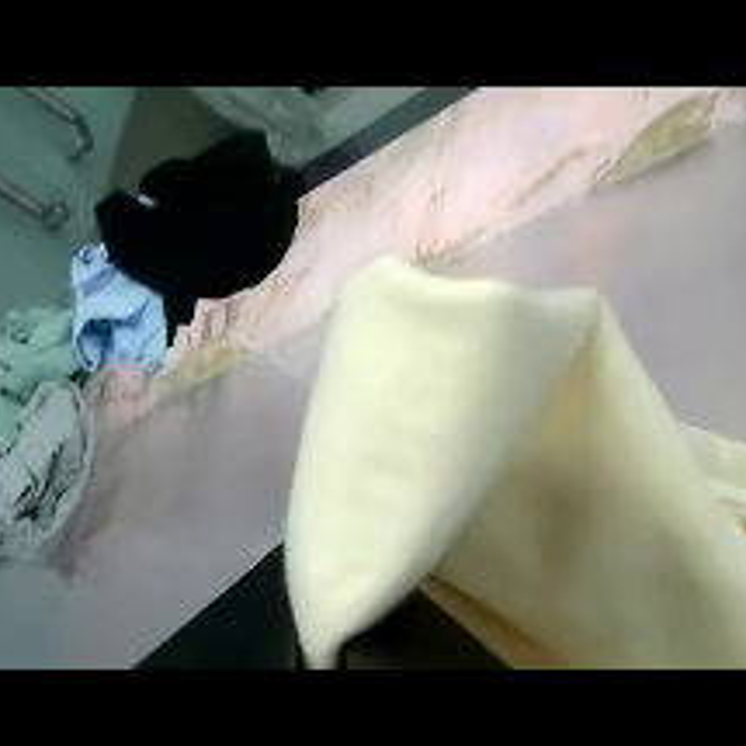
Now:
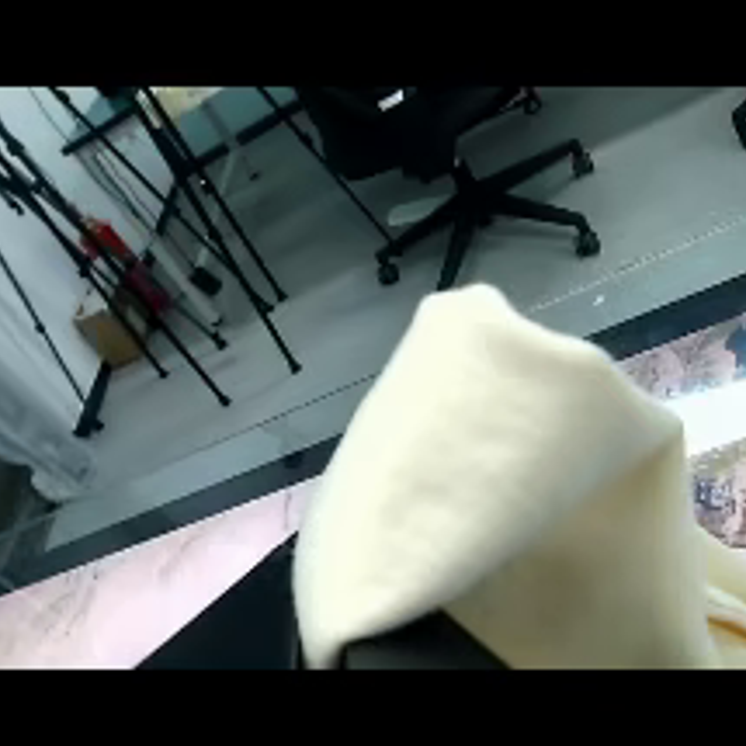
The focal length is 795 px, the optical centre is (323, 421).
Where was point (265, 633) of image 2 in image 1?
on the gripper
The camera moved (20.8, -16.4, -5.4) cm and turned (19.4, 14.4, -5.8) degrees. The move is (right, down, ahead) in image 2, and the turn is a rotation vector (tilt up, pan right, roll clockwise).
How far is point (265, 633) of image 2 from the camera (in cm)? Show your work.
Same point in image 1: it moves with the camera, so can't triangulate
Depth ≈ 13.5 cm
